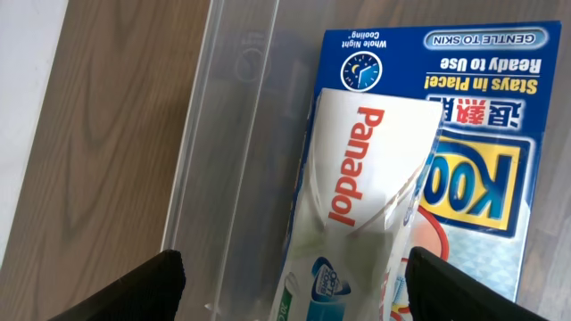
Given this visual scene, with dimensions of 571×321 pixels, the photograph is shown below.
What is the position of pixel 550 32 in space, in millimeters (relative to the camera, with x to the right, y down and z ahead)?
(103, -50, 112)

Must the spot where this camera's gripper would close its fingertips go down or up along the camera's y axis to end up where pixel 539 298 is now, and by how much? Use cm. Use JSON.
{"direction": "down", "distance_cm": 3.0}

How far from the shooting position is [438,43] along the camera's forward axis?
12.8 cm

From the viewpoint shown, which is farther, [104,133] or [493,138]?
[104,133]

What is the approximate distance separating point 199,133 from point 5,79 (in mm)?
225

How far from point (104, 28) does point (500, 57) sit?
324 mm

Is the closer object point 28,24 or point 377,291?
point 377,291

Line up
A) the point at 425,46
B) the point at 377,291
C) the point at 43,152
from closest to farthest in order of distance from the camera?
the point at 377,291, the point at 425,46, the point at 43,152

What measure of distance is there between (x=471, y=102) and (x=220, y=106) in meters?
0.16

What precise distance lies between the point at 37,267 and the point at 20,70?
0.659ft

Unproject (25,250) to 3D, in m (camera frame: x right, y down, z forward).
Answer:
(-0.280, 0.095, 0.306)

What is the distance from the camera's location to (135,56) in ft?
0.85

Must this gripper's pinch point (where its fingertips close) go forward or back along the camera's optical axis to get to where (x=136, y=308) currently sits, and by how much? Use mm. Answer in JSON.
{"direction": "back", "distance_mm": 26}

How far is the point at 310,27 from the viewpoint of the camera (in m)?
0.18

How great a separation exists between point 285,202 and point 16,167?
31.4 cm

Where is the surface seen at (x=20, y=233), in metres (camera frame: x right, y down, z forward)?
(-0.291, 0.079, 0.312)

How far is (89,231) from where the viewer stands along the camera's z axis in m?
0.27

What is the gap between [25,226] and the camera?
30.9 centimetres

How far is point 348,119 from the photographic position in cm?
11.7

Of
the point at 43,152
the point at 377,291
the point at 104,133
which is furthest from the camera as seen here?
the point at 43,152

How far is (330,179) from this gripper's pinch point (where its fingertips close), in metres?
0.04

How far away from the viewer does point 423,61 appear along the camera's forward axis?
0.13 m

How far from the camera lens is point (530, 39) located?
114 mm

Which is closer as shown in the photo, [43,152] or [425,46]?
[425,46]

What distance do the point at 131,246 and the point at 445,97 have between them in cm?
25.4

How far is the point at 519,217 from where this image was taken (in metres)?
0.11

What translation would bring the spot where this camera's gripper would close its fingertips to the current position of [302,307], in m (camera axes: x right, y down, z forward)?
(0.007, 0.025, 0.020)
